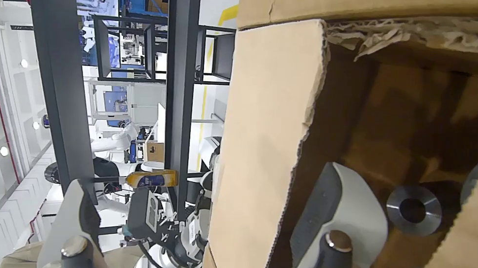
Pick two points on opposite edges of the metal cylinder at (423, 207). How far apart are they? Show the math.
True size ≈ 3.4 cm
Opposite edges: (421, 183), (427, 235)
Apparent size = sqrt((427 - 421)^2 + (235 - 183)^2) = 52 px
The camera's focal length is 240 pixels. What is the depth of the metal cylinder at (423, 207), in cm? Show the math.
Depth = focal length * true size / apparent size = 240 * 3.4 / 52 = 15.7 cm
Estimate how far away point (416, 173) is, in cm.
19.6
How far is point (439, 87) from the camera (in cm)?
17.4
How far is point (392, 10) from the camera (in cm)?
7.0
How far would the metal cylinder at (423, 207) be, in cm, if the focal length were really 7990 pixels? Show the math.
Depth = focal length * true size / apparent size = 7990 * 3.4 / 52 = 522.4 cm
